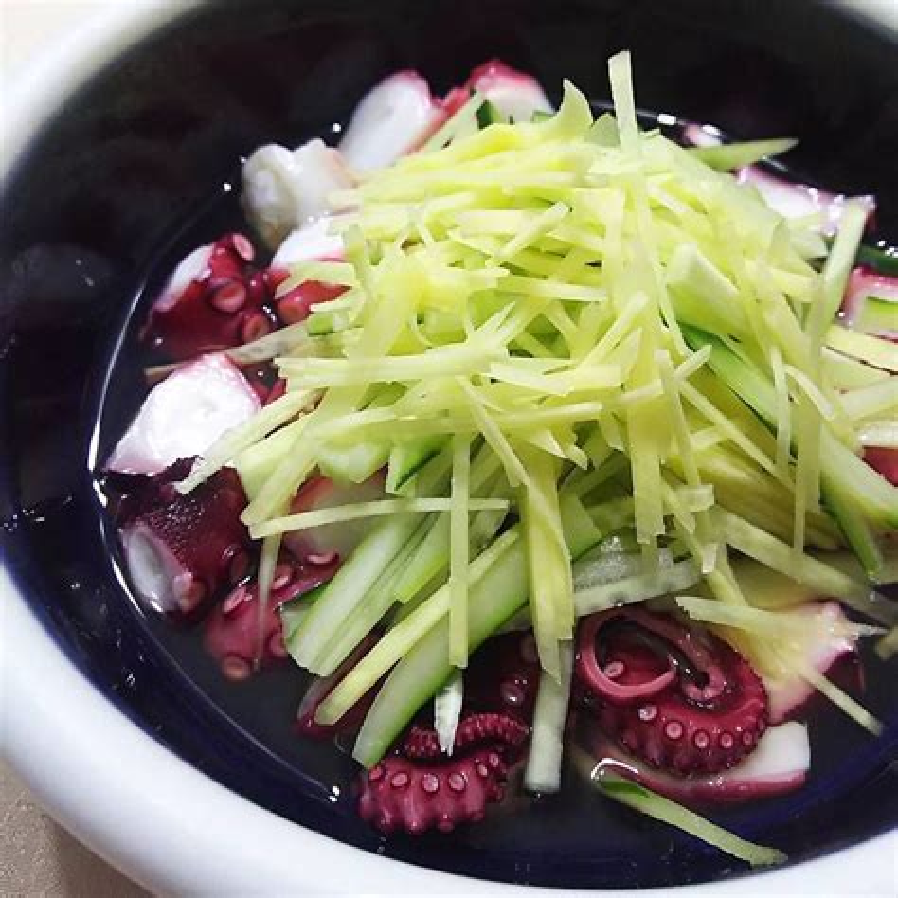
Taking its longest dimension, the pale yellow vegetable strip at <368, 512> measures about 3.7 cm.
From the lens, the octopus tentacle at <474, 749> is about 28.0 cm away.
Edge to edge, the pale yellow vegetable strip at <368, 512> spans 0.2 cm.
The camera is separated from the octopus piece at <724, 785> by 28.7 cm.
